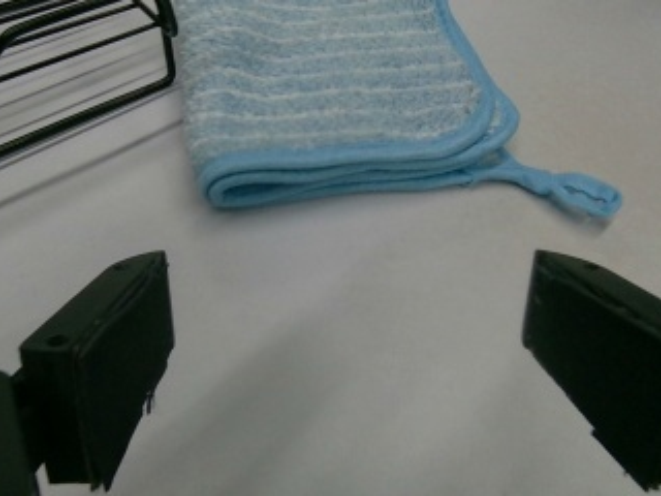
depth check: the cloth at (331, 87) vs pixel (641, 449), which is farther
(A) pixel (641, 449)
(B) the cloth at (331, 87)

(B) the cloth at (331, 87)

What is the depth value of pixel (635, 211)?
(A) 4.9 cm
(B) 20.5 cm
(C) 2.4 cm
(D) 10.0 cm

(B) 20.5 cm

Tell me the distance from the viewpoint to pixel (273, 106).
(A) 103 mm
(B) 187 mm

(B) 187 mm

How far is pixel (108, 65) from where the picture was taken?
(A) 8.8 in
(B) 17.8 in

(A) 8.8 in

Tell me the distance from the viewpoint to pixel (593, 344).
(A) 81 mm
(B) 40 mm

(A) 81 mm

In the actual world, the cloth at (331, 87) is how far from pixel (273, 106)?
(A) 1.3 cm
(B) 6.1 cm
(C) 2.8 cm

(C) 2.8 cm

